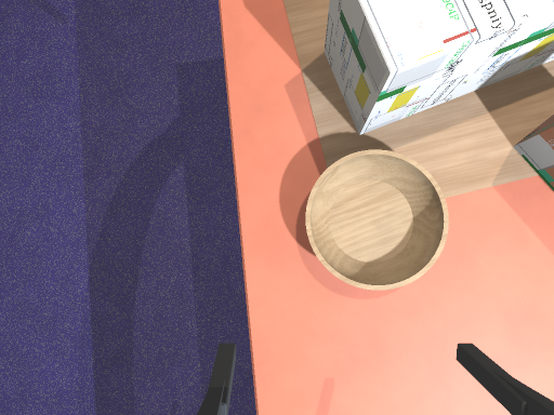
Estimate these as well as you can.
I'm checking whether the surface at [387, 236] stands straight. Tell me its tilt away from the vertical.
~90 degrees
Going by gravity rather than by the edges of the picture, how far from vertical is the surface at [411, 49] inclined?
~90 degrees
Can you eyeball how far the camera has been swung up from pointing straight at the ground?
~7 degrees
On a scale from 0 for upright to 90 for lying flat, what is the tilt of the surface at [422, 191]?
~35 degrees
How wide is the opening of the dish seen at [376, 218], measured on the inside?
~0.096 m
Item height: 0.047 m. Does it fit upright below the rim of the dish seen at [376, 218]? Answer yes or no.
No
